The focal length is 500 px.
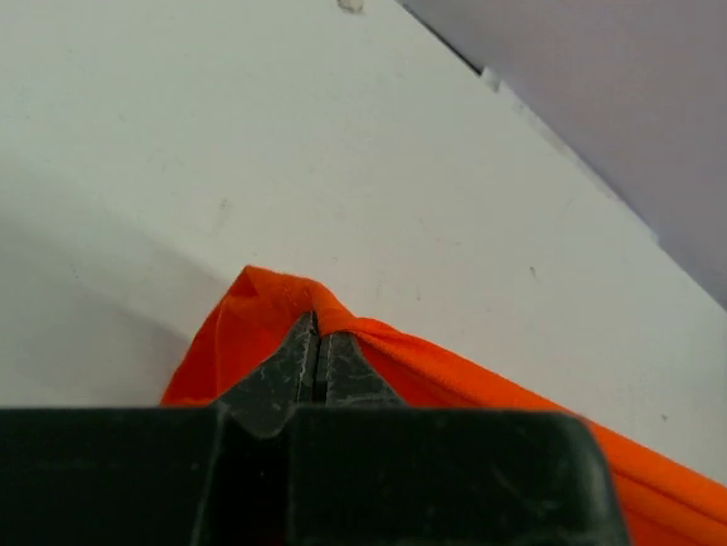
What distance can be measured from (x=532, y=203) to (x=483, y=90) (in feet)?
0.391

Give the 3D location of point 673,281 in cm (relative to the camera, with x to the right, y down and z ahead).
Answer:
(36.6, 1.0, 59.5)

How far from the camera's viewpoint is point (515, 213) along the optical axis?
1.446 ft

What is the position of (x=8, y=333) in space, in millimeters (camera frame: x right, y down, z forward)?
(-144, 25, 193)

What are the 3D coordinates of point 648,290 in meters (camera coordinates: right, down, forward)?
(0.309, 0.019, 0.546)

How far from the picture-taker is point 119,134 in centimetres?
24.7

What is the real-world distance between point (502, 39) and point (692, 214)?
1.060ft

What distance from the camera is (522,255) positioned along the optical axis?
0.425 m

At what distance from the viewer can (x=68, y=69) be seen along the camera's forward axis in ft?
0.793

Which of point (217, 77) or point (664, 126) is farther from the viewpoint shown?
point (664, 126)

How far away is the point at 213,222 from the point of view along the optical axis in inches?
10.36

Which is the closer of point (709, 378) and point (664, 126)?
point (664, 126)

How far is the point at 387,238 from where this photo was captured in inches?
13.26

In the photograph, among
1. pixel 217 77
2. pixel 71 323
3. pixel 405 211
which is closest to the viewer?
pixel 71 323

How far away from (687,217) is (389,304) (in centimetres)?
48.0

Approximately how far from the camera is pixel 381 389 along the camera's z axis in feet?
0.293

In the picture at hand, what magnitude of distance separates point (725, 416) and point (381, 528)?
67.6 centimetres

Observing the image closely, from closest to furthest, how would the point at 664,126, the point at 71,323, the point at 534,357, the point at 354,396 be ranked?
the point at 354,396, the point at 71,323, the point at 534,357, the point at 664,126

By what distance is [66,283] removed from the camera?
0.211 metres

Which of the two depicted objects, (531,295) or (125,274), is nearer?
(125,274)

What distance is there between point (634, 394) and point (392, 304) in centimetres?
28.4

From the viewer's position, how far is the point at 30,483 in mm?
31

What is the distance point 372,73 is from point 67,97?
0.735ft
